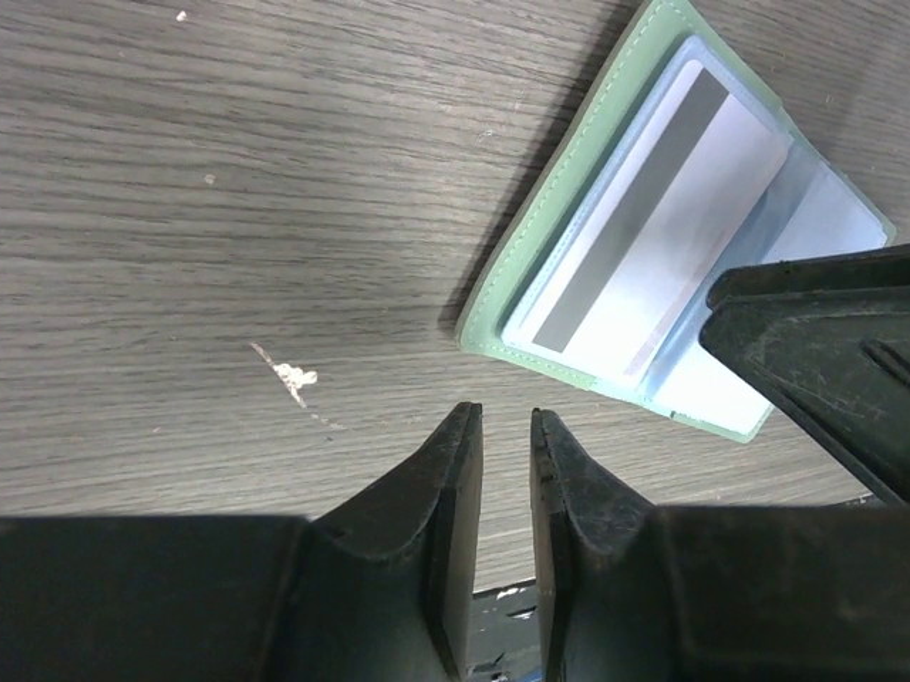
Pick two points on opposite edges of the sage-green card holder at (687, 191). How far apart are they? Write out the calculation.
Actual span ≈ 10.3 cm
Opposite edges: (603, 394), (778, 100)
Span in the image = √((778 − 603)² + (394 − 100)²) = 342 px
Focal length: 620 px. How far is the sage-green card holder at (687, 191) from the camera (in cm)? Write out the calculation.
Depth = focal length × actual span / span in the image = 620 × 10.3 / 342 = 18.7 cm
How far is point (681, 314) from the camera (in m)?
0.198
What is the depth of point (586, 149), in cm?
15.9
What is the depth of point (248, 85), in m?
0.122
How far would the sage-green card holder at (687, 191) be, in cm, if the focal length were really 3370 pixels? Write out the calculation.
Depth = focal length × actual span / span in the image = 3370 × 10.3 / 342 = 101.5 cm
